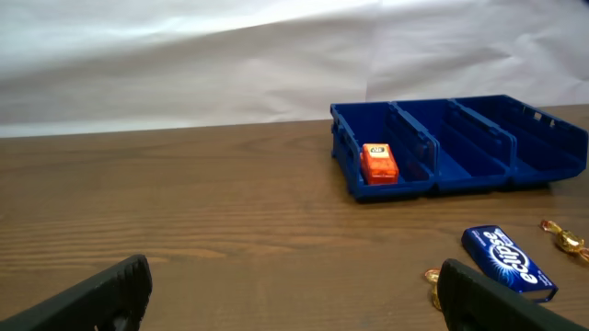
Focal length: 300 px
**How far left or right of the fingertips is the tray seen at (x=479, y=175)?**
right: 9.7 in

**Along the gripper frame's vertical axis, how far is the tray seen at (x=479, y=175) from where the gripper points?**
down: 4.8 in

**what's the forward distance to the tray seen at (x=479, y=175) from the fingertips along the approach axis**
12.2 in

